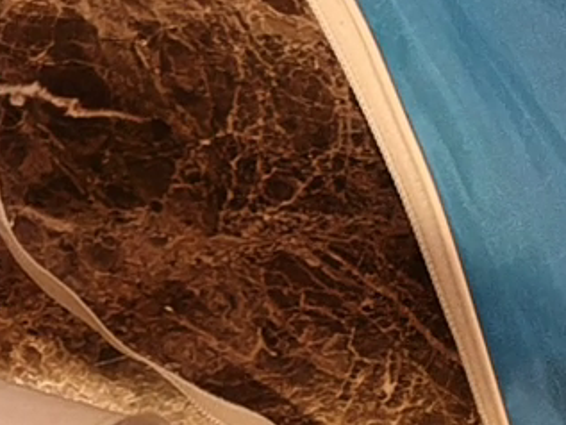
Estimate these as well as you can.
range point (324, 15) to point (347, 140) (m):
0.04
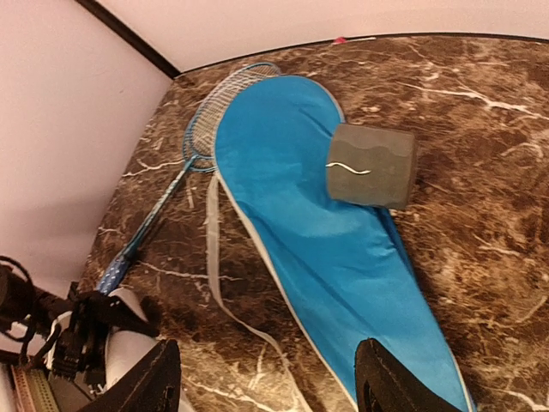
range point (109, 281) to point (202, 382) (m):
0.32
